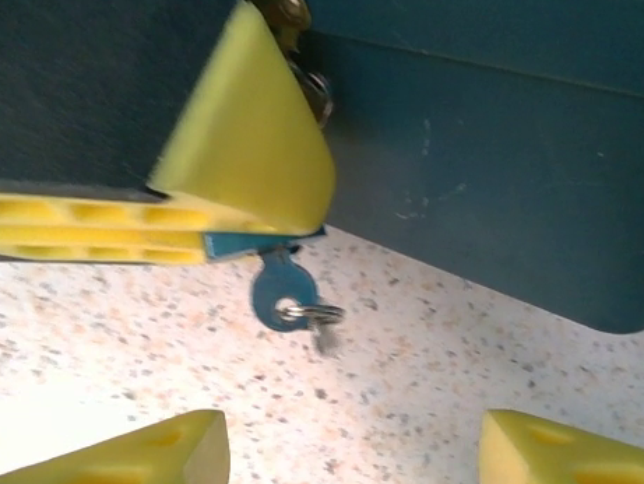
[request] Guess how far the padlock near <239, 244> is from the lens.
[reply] 10.5 centimeters
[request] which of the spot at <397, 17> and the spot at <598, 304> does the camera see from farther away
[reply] the spot at <598, 304>
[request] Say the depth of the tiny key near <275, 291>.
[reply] 11.2 centimeters
